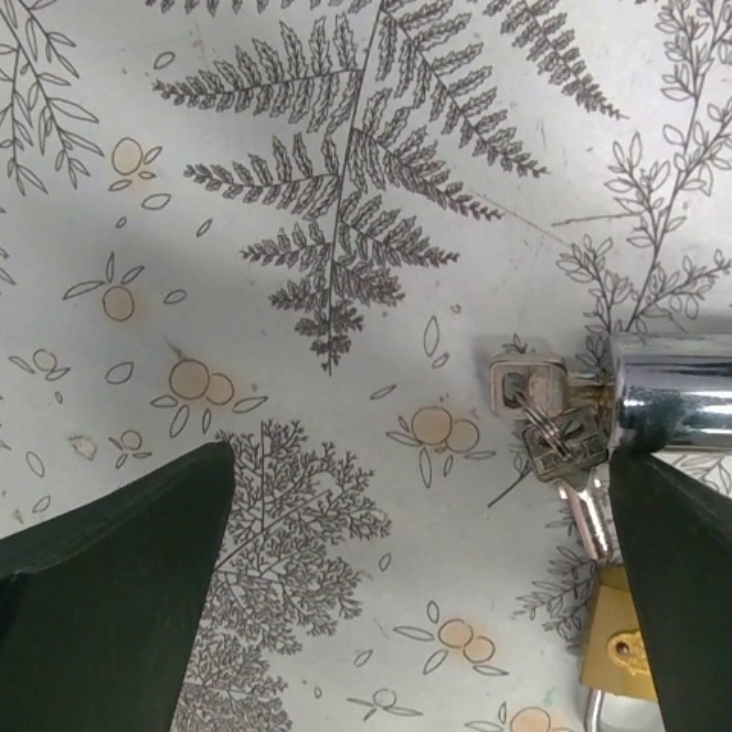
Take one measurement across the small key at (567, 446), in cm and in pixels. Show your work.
True span ≈ 1.5 cm
Opposite edges: (557, 415), (576, 475)
Span in the image = sqrt((576 - 557)^2 + (475 - 415)^2) = 63 px
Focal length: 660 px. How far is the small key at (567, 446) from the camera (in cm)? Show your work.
Distance = focal length * true span / span in the image = 660 * 1.5 / 63 = 15.7 cm
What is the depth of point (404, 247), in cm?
14.3
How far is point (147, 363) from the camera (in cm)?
15.8
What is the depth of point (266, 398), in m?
0.158
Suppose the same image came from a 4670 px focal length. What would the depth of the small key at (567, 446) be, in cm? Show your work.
Distance = focal length * true span / span in the image = 4670 * 1.5 / 63 = 111.2 cm
